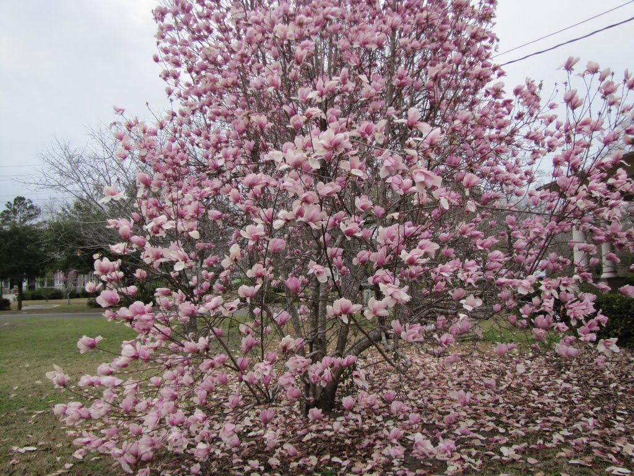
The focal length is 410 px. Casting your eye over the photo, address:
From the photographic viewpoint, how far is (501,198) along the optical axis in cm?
345

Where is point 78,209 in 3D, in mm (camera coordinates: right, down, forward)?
(-7366, -889, 12773)

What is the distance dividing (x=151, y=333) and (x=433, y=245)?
1.48 metres

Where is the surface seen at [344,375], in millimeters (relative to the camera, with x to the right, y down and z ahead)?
(246, 1223, 3691)

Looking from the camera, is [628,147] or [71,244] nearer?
[628,147]

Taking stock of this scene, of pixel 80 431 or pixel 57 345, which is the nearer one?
pixel 80 431

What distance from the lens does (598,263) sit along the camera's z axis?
2953 mm

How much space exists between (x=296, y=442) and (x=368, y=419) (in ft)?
2.42

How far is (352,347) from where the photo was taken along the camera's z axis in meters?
3.23

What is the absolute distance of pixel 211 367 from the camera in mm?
2033

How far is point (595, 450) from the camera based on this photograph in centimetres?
288

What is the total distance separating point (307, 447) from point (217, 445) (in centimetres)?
69

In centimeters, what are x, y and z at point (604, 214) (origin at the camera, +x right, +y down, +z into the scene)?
(168, -14, 242)

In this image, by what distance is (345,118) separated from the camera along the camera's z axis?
288 centimetres

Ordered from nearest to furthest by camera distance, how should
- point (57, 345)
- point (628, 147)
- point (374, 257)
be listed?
point (374, 257) → point (628, 147) → point (57, 345)

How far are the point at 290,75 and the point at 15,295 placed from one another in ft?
128

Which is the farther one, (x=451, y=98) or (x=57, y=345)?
(x=57, y=345)

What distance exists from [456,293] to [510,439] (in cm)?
165

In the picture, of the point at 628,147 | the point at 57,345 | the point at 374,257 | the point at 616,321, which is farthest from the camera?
the point at 57,345

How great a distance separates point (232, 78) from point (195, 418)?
242 centimetres

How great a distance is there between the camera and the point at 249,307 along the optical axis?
2.49 meters

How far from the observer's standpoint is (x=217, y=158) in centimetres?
271

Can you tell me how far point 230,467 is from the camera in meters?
2.95
